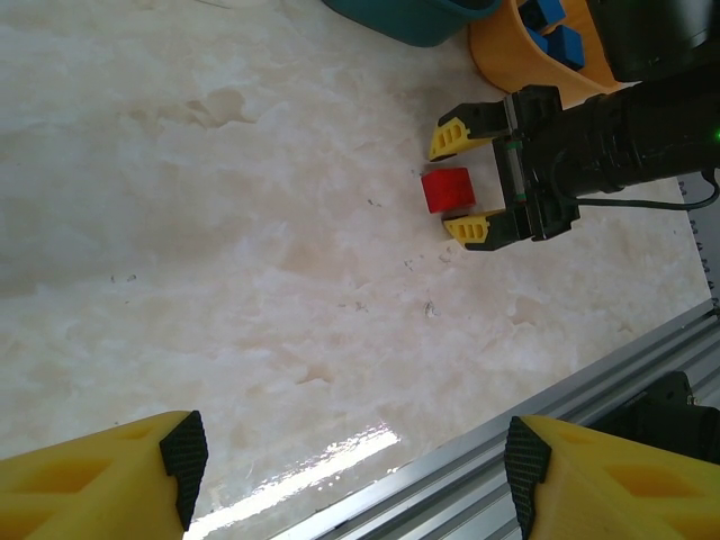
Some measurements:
The surface at column 300, row 128 is at a depth of 33 cm.
A string stretched from the surface at column 601, row 381 to the surface at column 162, row 222 would measure 43 cm.
In the real scene, the surface at column 300, row 128 and the surface at column 41, row 254 are separated by 19 cm, point to point.
